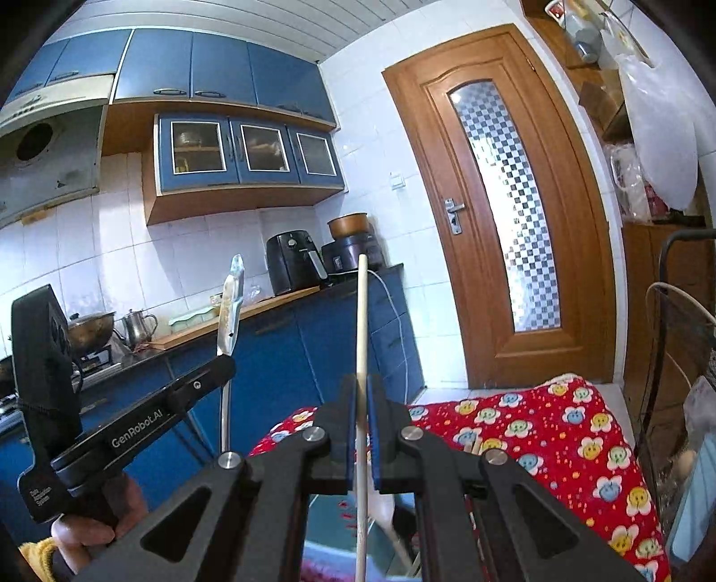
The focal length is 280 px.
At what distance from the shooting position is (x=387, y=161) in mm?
1367

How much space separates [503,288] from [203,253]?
1.468m

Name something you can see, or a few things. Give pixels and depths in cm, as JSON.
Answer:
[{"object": "wooden chopstick", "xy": [362, 340], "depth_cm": 13.1}]

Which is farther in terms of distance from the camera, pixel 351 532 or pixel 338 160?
pixel 338 160

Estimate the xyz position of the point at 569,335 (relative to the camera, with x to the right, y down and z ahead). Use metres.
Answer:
(1.026, 0.116, 1.048)

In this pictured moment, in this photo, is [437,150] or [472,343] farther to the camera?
[472,343]

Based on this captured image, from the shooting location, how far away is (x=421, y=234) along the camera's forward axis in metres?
1.396

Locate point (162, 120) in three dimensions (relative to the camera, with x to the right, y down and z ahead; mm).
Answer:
(-812, -785, 699)

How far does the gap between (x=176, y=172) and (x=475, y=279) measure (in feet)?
4.672

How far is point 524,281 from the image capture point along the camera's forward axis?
1.141 meters

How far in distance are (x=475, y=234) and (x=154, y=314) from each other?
1523 millimetres

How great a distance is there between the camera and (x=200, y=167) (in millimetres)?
869

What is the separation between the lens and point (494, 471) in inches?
2.37

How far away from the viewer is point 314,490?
6.7 cm

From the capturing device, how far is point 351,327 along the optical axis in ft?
3.870

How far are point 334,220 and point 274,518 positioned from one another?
4.845ft

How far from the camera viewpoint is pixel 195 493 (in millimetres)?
51

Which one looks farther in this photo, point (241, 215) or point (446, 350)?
point (446, 350)
